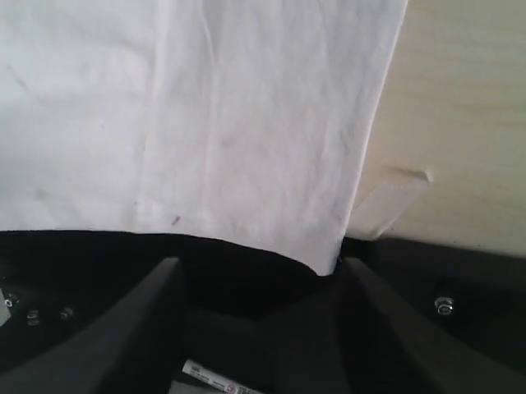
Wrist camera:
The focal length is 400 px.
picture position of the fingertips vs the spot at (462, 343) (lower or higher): higher
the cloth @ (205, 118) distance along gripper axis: 0.121 m
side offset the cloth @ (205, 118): 0.029 m left
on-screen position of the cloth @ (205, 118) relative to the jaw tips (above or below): above
